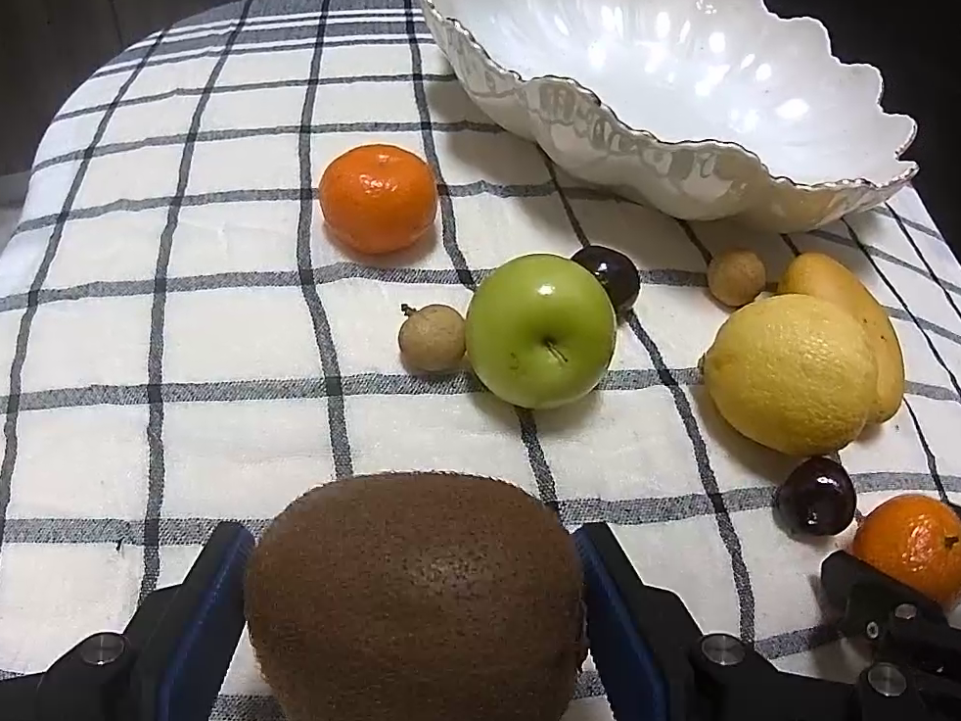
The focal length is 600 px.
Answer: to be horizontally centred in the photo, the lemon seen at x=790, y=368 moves left.
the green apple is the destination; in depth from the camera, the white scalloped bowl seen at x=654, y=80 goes closer
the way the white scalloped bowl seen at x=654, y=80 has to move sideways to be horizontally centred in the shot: left.
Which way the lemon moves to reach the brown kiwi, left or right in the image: left.
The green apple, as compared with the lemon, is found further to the left in the image.
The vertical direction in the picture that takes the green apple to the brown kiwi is down.
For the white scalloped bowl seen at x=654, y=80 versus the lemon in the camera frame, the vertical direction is up.
